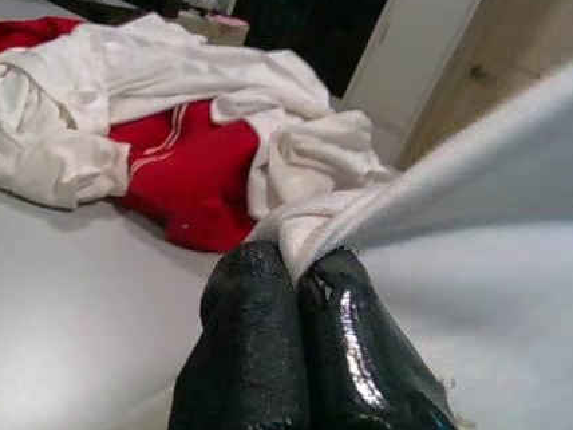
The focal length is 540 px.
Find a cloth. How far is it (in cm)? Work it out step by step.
Location: (190, 162)
Opposite edges: (129, 176), (247, 176)
Size in the image = 247 - 129 = 118 px
Physical size: about 7.8 cm
Distance = focal length * physical size / size in the image = 540 * 7.8 / 118 = 35.7 cm
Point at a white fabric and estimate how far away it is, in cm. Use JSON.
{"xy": [32, 114], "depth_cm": 36.5}
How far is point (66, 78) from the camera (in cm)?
41.6
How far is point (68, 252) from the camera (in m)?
0.292
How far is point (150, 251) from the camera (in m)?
0.322
